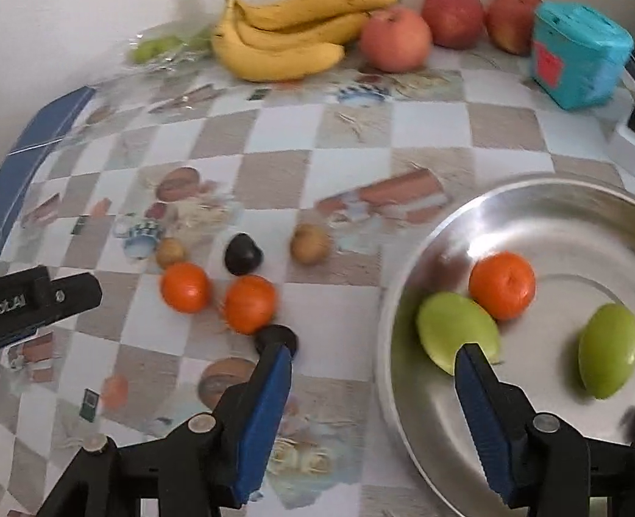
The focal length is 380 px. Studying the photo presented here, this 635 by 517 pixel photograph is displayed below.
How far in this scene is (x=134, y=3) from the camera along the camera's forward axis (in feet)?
1.435

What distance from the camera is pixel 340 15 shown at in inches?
14.19

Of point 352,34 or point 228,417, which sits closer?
point 228,417

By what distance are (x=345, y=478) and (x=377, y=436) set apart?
0.031 metres

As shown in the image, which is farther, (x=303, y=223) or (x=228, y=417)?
(x=303, y=223)

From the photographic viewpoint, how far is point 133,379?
0.245 meters

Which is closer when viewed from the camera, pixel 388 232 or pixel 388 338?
pixel 388 338

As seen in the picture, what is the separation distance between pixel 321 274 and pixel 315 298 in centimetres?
1.7

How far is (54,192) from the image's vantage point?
1.311ft

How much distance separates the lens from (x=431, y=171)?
0.268 metres

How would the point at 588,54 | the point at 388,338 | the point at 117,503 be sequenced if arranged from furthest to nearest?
1. the point at 588,54
2. the point at 388,338
3. the point at 117,503

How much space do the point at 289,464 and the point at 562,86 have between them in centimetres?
36.7

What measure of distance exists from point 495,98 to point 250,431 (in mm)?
337

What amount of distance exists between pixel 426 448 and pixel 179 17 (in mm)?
606

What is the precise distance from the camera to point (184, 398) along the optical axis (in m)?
0.229

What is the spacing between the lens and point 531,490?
56 mm

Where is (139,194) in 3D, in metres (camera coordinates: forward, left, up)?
(0.343, 0.181, 0.063)

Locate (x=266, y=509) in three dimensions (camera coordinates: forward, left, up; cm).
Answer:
(18.2, 3.5, -14.5)

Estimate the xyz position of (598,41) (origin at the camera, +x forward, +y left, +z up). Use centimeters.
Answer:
(20.0, -22.0, 17.9)

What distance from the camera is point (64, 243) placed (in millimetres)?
345

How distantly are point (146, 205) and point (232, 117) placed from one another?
4.86 inches

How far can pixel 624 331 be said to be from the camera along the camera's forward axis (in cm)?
14.6

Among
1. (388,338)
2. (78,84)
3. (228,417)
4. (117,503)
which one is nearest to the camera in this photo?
(117,503)
